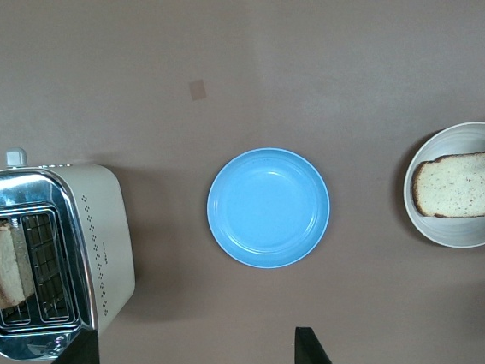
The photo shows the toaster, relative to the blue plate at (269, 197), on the left.
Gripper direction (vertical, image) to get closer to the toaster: up.
